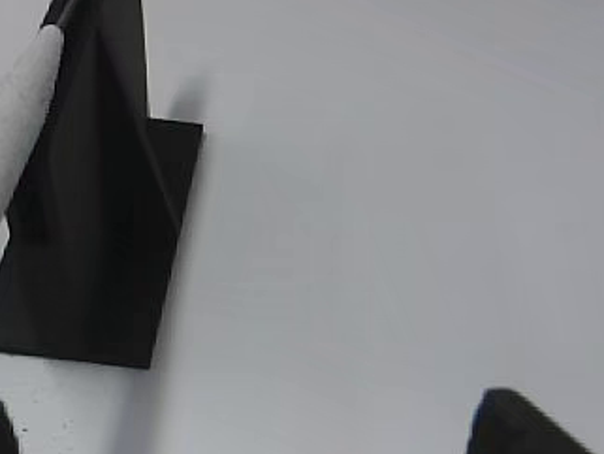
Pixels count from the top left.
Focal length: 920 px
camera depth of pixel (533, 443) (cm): 10.3
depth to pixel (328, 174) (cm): 48.7
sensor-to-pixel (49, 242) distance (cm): 34.0
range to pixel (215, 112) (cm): 51.3
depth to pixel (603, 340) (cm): 42.7
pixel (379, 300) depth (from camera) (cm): 43.2
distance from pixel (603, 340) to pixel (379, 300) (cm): 10.2
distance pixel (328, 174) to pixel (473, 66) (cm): 13.0
